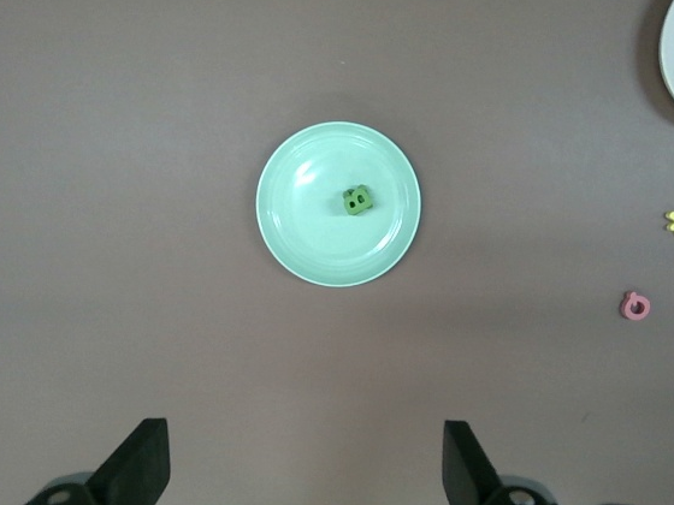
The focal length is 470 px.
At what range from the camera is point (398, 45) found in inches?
22.38

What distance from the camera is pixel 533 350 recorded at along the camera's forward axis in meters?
0.620

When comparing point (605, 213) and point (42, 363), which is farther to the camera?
point (42, 363)

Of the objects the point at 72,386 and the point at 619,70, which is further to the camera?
the point at 72,386

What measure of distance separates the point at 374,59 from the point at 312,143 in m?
0.126

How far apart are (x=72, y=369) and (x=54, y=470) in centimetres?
16.1

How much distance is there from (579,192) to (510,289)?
147 mm

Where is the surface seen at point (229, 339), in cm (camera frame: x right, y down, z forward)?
(-14.5, 11.8, 62.4)

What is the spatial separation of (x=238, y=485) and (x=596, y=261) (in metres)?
0.579

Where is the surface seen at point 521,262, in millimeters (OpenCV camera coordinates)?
(239, 14, 604)

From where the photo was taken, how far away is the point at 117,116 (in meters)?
0.584

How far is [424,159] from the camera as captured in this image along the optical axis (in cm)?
58.7

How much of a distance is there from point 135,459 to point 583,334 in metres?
0.627

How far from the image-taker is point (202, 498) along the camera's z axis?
65.8 cm

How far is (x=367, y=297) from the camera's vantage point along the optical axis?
61.3 centimetres

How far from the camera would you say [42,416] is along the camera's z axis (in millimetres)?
644

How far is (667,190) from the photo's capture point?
1.929ft

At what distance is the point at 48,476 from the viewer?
0.657 metres

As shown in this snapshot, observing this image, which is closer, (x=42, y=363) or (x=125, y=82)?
(x=125, y=82)

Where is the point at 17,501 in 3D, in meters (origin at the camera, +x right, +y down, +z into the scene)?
(-0.469, 0.366, 0.663)

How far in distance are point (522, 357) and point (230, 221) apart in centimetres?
42.8
